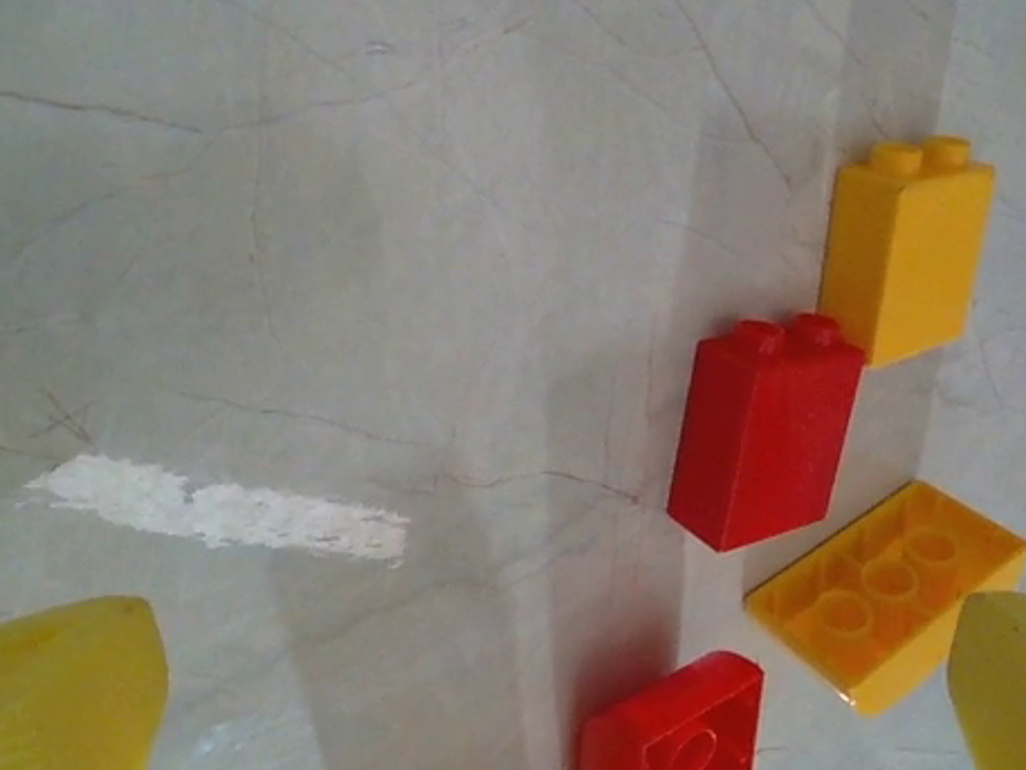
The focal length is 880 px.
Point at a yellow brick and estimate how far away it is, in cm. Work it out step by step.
Position in the image: (912, 205)
Opposite edges: (885, 362), (921, 147)
Span in the image = sqrt((921 - 885)^2 + (362 - 147)^2) = 218 px
Actual span ≈ 4.3 cm
Distance = focal length * actual span / span in the image = 880 * 4.3 / 218 = 17.4 cm
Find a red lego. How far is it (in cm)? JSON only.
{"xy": [667, 755], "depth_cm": 16.8}
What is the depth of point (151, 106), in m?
0.101
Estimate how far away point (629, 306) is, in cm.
15.4
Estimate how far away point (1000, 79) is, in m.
0.194
